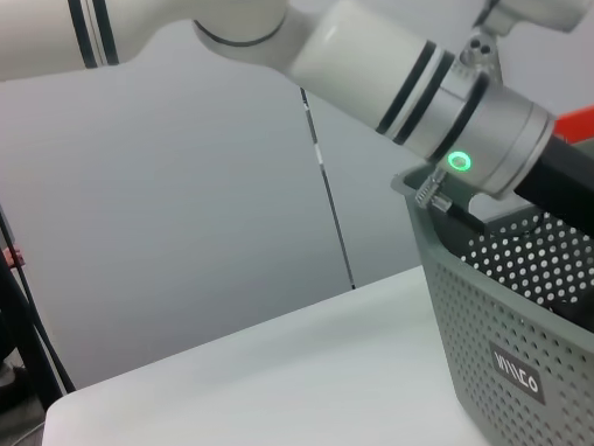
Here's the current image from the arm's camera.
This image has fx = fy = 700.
From the viewpoint of this photo, point (x=558, y=273) is 59.0 cm away.
Of point (x=242, y=301) and point (x=505, y=437), the one in front from the camera's view is point (x=505, y=437).
From the lens, point (x=424, y=284) is about 79.0 cm away.
Point (x=134, y=272) has a depth from the camera of 90.0 cm.
Point (x=135, y=181) lies at roughly 86.5 cm from the camera.
From where the picture was taken, point (x=348, y=16) is about 38.5 cm away.
In the real scene, point (x=135, y=181) and point (x=134, y=272) are separated by 11.9 cm, point to point.
Between point (x=558, y=273) and point (x=242, y=301), the distance is 45.1 cm.
